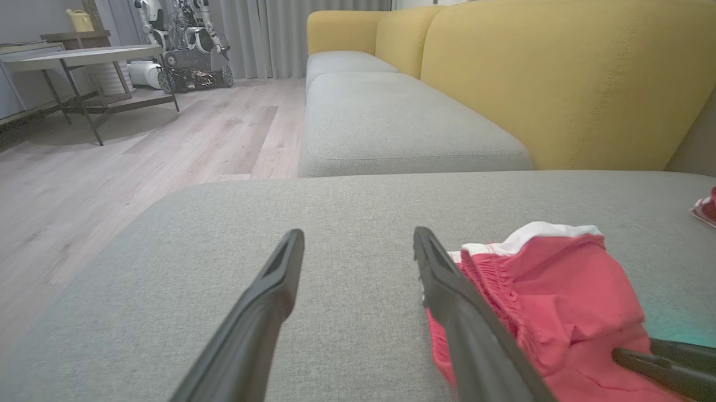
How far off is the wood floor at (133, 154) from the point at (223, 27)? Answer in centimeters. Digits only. 239.2
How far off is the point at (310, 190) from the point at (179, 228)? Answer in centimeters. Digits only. 17.4
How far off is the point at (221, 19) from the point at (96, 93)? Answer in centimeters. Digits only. 147.2
